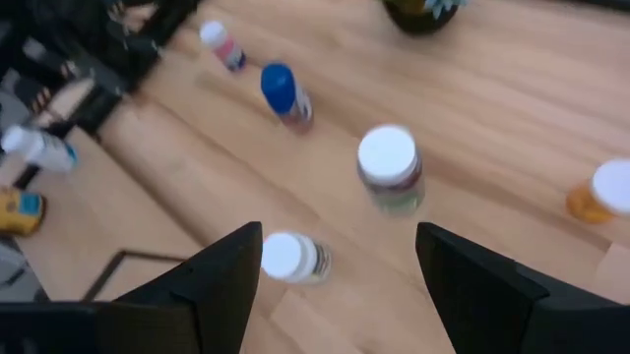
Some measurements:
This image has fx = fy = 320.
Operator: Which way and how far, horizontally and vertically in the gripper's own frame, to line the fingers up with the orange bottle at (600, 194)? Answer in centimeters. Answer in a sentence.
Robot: In the end effector's frame, pointing the fingers straight at the orange bottle at (600, 194) calls for a shift of 22.6 centimeters right and 4.6 centimeters down.
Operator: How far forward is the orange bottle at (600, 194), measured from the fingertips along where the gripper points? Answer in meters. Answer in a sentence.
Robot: For the fingertips to be even with the orange bottle at (600, 194), the arm must advance 0.145 meters.
